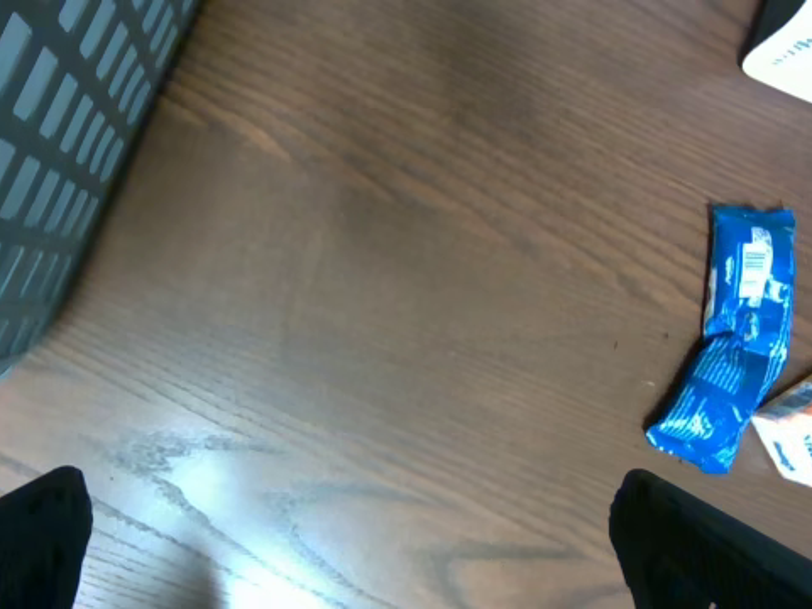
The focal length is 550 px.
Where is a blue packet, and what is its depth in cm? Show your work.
Location: (740, 361)
Opposite edges: (696, 464), (771, 211)
Span in the image = sqrt((771 - 696)^2 + (464 - 211)^2) = 264 px
True span: about 18.8 cm
Distance = focal length * true span / span in the image = 550 * 18.8 / 264 = 39.2 cm
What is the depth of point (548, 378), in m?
0.38
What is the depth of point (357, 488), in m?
0.37
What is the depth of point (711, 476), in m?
0.39
